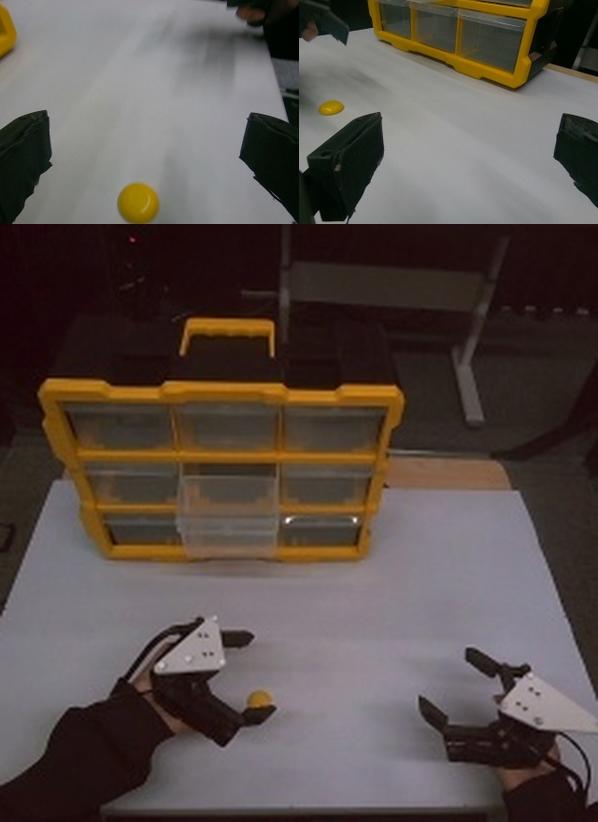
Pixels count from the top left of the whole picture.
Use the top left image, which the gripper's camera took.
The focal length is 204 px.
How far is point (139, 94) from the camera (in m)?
0.23
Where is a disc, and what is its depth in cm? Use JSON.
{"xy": [137, 201], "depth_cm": 14.4}
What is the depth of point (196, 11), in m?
0.38
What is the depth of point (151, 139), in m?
0.19
